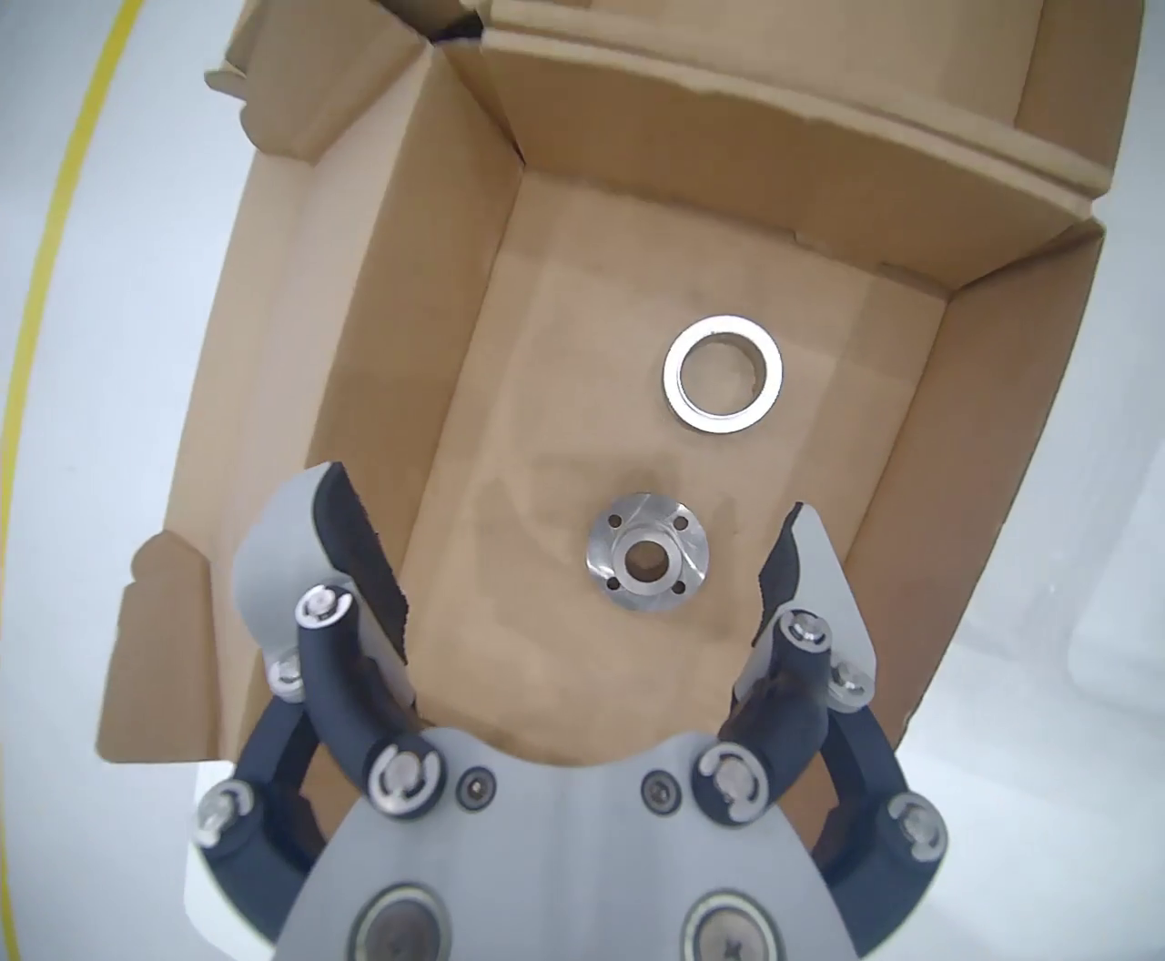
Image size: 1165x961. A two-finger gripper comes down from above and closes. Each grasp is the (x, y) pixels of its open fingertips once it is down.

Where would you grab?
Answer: [[664, 321], [772, 438]]

